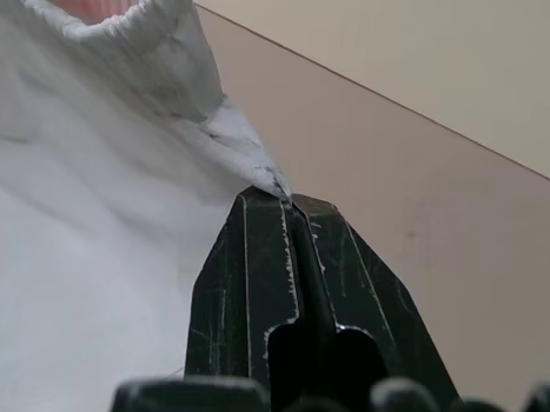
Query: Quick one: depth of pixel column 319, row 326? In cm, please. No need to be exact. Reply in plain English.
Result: The distance between the lens and pixel column 319, row 326 is 6 cm.
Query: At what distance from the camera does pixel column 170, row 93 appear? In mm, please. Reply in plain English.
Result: From the viewpoint of this photo, pixel column 170, row 93 is 82 mm away.
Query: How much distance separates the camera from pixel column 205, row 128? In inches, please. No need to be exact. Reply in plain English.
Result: Relative to the camera, pixel column 205, row 128 sits at a depth of 3 in.
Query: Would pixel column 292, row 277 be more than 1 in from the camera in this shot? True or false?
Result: true
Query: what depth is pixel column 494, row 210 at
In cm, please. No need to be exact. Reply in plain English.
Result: From where the picture was taken, pixel column 494, row 210 is about 26 cm away.
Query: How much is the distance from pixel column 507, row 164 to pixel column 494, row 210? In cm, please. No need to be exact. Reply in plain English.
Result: Straight-line distance, pixel column 507, row 164 to pixel column 494, row 210: 4 cm.
